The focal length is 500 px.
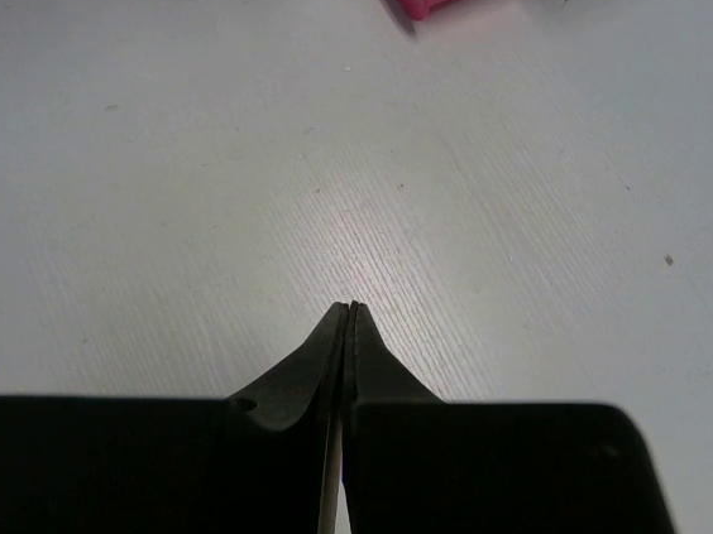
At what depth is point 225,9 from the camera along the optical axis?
0.334m

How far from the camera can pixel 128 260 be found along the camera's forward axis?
0.954ft

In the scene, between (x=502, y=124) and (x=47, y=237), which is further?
(x=502, y=124)

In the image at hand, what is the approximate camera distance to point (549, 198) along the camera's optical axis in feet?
1.065

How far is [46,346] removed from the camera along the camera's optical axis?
277 millimetres

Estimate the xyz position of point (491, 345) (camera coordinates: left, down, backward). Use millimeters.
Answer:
(-82, 48, -299)

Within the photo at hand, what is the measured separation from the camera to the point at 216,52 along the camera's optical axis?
1.069 ft

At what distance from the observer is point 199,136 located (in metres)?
0.312

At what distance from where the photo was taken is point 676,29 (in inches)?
14.42

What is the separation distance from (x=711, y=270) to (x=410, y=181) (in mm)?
213

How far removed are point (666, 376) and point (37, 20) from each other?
18.20 inches

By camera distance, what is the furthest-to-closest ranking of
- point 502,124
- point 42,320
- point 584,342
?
point 502,124 > point 584,342 > point 42,320

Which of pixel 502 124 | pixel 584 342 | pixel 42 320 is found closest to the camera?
pixel 42 320

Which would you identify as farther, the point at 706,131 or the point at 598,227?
the point at 706,131

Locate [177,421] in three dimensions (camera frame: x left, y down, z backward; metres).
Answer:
(0.012, 0.010, -0.033)

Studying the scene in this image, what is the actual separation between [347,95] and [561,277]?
184 millimetres

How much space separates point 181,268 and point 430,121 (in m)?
0.185

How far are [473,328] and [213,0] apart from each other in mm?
279

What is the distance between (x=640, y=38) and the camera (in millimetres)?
361

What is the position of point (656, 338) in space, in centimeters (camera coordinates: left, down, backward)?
(-19.3, 4.6, -31.0)

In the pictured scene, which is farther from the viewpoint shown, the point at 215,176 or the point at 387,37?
the point at 387,37

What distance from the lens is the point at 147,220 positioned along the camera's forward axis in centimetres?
29.7

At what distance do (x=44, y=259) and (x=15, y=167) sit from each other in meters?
0.061
